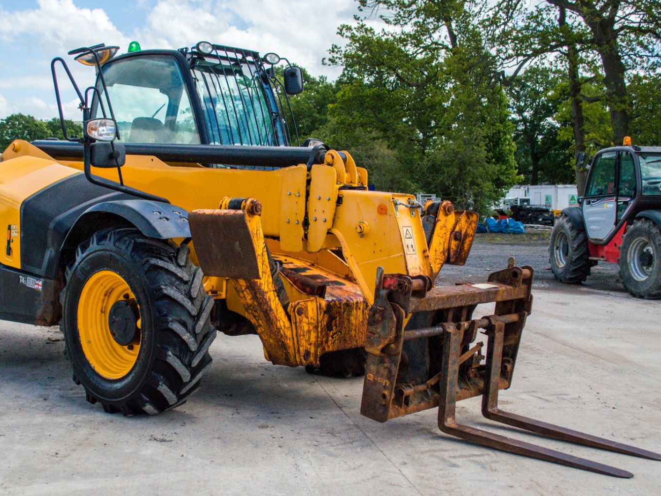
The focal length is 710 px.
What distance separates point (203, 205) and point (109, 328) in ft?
3.60

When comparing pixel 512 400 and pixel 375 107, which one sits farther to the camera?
pixel 375 107

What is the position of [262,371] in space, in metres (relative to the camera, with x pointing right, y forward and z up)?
(-0.58, 6.04, -1.05)

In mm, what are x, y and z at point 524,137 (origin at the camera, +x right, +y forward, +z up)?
(18368, 69221, 10503)

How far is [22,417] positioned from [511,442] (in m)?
2.98

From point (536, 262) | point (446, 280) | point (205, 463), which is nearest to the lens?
point (205, 463)

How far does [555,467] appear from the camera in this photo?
152 inches

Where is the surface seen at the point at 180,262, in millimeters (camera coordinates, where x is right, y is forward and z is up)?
(-935, 4400, -91)

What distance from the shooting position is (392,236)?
4.96 m

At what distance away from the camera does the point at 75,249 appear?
5.10 metres

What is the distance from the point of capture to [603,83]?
22409mm

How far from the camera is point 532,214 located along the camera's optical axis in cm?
3977

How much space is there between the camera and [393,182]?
109 ft

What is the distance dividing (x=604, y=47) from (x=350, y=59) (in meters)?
12.6

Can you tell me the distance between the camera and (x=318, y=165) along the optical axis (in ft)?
15.9

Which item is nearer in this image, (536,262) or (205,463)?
(205,463)

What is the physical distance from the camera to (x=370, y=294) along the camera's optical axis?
16.2 feet

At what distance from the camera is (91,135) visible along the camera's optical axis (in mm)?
4511

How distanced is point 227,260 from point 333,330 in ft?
2.80

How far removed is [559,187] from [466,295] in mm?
48553

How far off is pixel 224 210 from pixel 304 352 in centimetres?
103

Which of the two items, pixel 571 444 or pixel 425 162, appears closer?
pixel 571 444

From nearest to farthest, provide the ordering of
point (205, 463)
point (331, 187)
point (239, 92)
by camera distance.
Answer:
point (205, 463) → point (331, 187) → point (239, 92)
